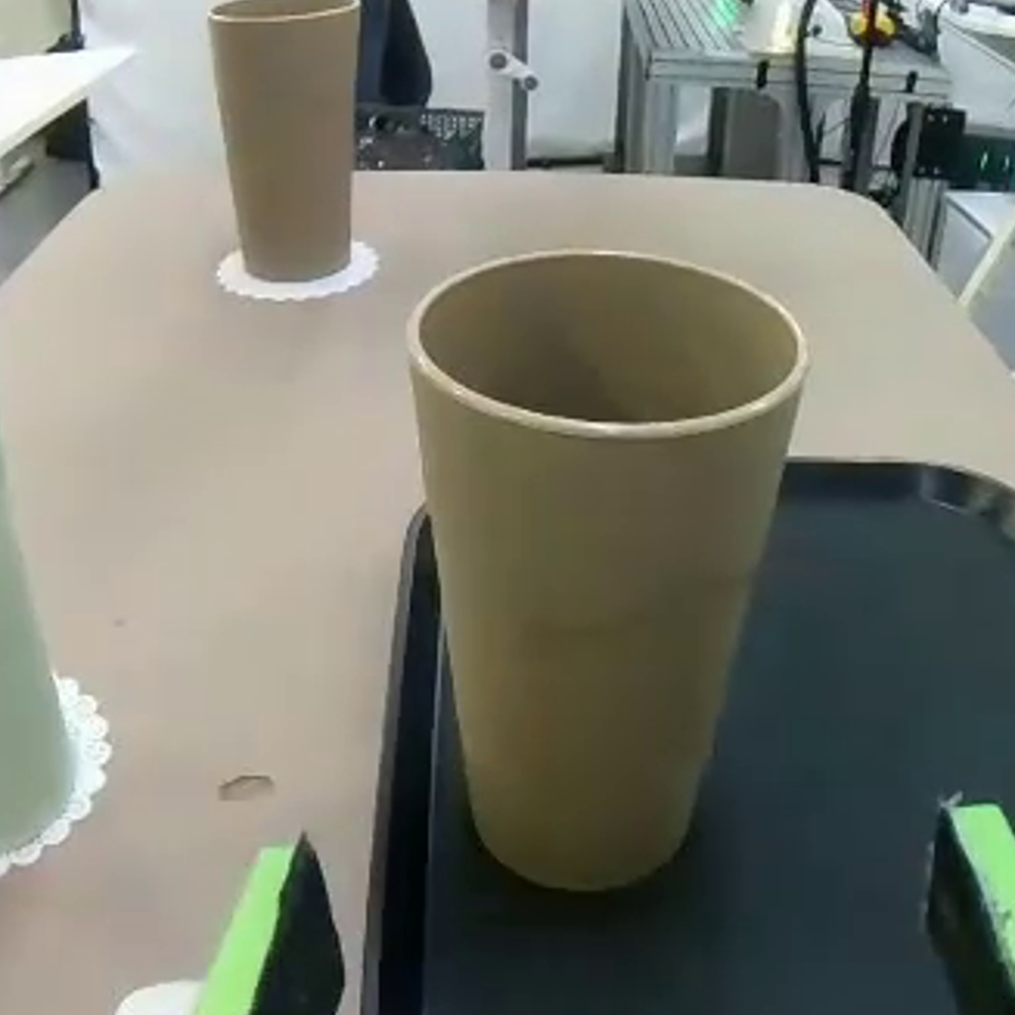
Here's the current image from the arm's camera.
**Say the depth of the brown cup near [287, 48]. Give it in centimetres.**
roughly 53.8 centimetres

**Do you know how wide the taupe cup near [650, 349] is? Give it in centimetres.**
roughly 7.0 centimetres

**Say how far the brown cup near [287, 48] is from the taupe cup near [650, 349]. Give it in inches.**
roughly 14.7 inches

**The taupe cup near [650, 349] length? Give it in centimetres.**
roughly 17.0 centimetres

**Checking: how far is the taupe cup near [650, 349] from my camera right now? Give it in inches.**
roughly 11.1 inches

